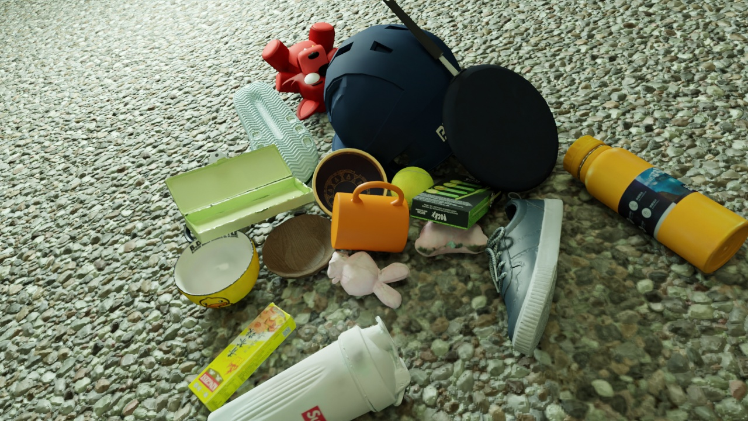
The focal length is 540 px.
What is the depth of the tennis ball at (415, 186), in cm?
80.2
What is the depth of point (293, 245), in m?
0.773
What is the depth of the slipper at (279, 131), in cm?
95.0
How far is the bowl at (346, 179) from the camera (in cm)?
82.3
